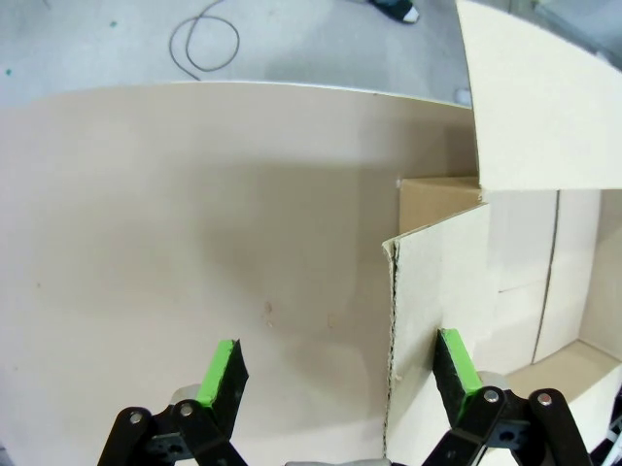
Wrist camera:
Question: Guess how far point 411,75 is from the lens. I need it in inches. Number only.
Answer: 46.4

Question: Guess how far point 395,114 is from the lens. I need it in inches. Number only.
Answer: 10.6

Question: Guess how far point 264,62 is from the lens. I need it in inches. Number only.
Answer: 40.8

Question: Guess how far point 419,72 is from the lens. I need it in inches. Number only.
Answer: 46.7

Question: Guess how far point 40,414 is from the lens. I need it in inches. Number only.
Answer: 9.3

